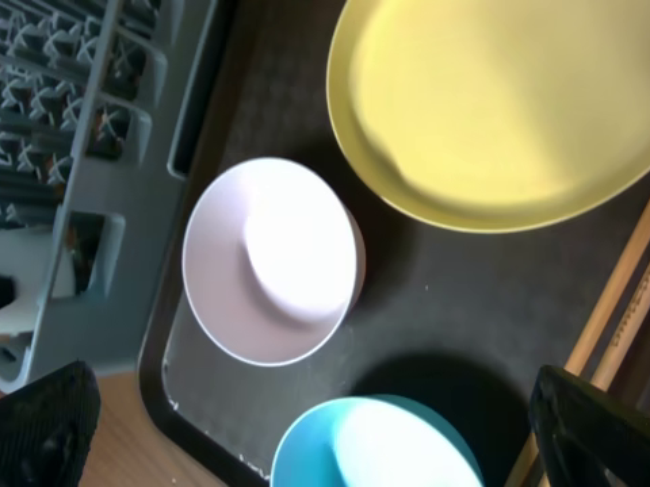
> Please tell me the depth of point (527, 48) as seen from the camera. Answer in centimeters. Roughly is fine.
about 24 centimeters
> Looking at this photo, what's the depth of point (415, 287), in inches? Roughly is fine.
about 10 inches
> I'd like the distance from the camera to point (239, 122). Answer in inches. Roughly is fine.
about 13 inches
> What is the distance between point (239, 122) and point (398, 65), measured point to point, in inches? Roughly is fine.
about 5 inches
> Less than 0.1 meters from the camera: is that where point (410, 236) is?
no
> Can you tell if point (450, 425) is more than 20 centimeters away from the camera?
yes
